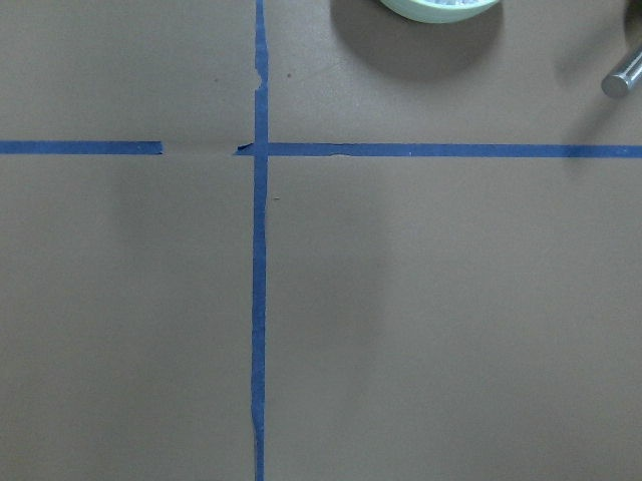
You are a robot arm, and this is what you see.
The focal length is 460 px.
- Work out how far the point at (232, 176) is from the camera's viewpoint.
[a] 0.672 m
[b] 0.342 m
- b
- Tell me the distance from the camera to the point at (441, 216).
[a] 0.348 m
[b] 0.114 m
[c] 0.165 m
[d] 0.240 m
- a
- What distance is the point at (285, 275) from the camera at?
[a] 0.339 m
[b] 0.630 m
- a
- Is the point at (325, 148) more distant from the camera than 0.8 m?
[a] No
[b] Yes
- a
